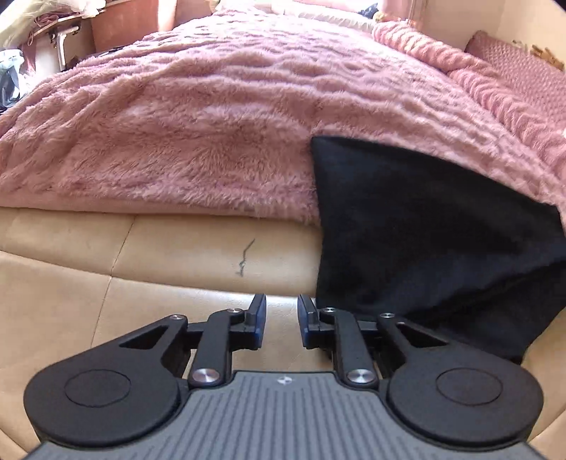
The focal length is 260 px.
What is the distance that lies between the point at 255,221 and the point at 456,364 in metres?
0.193

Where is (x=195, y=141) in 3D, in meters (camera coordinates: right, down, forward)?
(-0.088, -0.095, 0.241)

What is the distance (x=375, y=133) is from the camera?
0.908 ft

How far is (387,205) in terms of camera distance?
0.232 m

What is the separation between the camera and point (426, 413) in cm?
4.2

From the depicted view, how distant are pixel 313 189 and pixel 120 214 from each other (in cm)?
18.4

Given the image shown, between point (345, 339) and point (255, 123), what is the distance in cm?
23.1

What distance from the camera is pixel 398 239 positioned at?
21.7 centimetres

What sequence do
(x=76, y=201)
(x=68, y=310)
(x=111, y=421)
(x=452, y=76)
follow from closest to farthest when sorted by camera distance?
(x=111, y=421)
(x=68, y=310)
(x=76, y=201)
(x=452, y=76)

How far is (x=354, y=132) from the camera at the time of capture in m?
0.269

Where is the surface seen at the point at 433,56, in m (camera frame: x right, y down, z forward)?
(0.786, -0.940, 0.966)

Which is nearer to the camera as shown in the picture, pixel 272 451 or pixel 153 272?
pixel 272 451

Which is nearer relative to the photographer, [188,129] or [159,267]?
[159,267]

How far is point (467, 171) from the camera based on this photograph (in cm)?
27.0

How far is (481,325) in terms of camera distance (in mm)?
163

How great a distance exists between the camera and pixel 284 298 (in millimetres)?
189

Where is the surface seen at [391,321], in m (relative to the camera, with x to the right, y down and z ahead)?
(0.041, 0.032, 0.090)

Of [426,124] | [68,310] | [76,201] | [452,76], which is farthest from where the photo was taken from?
[452,76]

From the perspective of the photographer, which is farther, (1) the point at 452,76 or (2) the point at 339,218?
(1) the point at 452,76

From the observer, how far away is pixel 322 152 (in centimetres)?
24.5

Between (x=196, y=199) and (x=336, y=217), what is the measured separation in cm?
11.9

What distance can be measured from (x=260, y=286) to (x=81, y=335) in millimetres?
147

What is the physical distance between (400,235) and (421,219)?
0.036 meters
